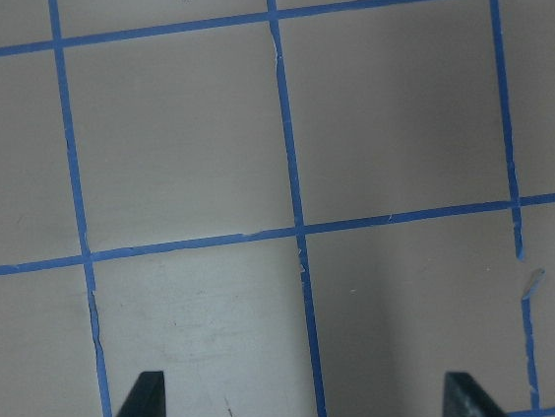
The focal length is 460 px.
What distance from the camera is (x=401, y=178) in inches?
20.20

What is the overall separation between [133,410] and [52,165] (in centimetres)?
45.2

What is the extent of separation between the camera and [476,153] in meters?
0.515

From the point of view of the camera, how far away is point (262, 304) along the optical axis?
0.512 meters

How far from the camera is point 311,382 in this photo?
0.515 m

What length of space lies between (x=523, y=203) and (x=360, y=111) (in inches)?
8.24

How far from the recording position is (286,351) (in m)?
0.514

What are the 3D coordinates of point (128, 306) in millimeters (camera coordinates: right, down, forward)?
(-168, 110, 509)

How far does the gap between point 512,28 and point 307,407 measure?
0.482 m

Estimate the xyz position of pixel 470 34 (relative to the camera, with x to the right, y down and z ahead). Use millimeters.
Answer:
(214, -192, 512)

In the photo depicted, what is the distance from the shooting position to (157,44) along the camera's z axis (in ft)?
1.654

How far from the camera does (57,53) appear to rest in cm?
50.2

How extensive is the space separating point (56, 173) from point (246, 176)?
213 mm

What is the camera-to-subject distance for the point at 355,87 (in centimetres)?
51.0

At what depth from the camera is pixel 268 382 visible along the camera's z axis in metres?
0.514

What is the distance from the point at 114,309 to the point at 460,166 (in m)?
0.420

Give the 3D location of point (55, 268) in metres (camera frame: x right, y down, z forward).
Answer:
(-0.250, 0.068, 0.506)

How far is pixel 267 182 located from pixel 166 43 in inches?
7.46
